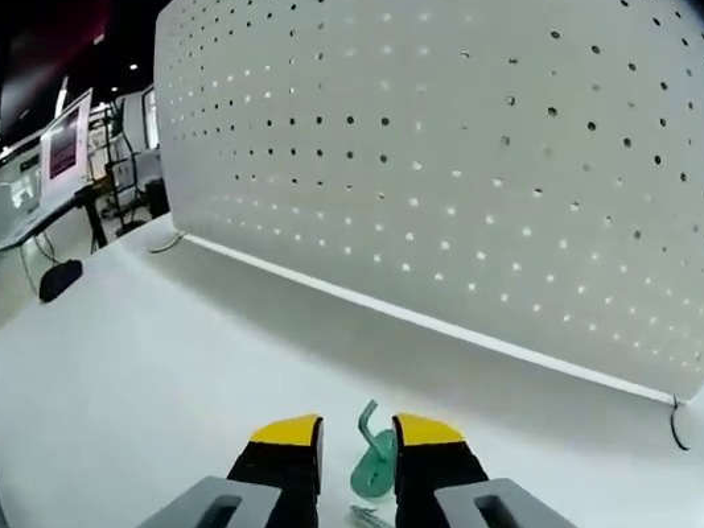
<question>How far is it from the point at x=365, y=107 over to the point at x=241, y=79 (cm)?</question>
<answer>About 12.9 cm.</answer>
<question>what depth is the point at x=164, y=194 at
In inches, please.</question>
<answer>About 77.8 in.</answer>
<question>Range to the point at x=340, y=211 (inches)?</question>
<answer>About 8.5 in.</answer>
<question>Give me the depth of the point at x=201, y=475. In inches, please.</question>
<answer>About 4.2 in.</answer>
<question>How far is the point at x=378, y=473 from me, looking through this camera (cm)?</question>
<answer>About 11.5 cm.</answer>
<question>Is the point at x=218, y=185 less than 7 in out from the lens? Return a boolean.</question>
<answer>False</answer>
